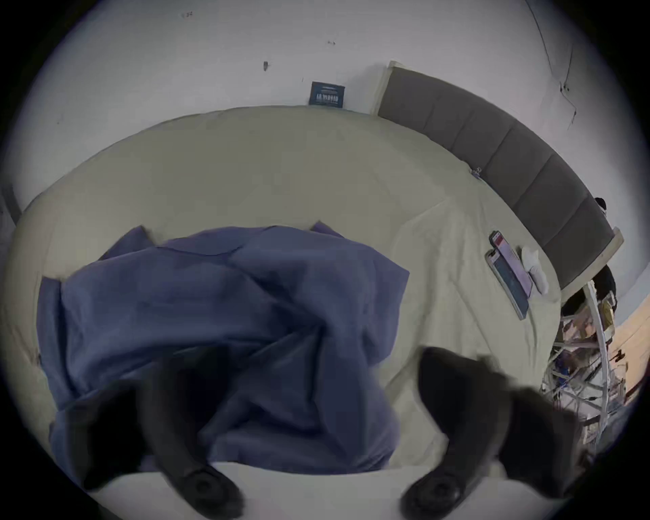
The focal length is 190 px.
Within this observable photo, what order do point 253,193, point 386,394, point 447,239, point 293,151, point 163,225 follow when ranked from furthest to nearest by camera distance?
point 293,151
point 447,239
point 253,193
point 163,225
point 386,394

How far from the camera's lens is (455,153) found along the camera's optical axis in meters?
0.520

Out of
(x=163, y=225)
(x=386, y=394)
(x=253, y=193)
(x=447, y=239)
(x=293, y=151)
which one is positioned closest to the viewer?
(x=386, y=394)

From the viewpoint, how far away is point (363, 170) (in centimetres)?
30.8

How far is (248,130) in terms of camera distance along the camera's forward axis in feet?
1.167

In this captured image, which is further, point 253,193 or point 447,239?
point 447,239

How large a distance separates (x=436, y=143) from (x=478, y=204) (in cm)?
37.4

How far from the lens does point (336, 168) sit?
293 mm

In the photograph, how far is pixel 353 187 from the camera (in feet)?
0.876

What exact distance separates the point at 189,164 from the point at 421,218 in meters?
0.380

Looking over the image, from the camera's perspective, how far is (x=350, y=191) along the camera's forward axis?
258mm

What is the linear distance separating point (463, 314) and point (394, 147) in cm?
45.2

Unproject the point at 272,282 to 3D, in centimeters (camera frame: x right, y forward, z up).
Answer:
(-3.3, 11.5, -1.3)

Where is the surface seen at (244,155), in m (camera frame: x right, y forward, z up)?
(-0.135, 0.271, 0.175)

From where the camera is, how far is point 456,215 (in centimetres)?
30.2

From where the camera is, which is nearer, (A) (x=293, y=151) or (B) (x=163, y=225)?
(B) (x=163, y=225)

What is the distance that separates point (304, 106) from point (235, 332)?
2.846 ft

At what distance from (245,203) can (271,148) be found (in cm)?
17.1

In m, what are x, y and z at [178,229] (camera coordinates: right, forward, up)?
(-0.155, 0.163, 0.033)

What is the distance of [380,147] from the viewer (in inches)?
16.26

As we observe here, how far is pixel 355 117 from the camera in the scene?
606 millimetres

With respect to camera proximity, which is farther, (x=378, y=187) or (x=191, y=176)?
(x=378, y=187)

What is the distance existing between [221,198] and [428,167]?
1.515 ft
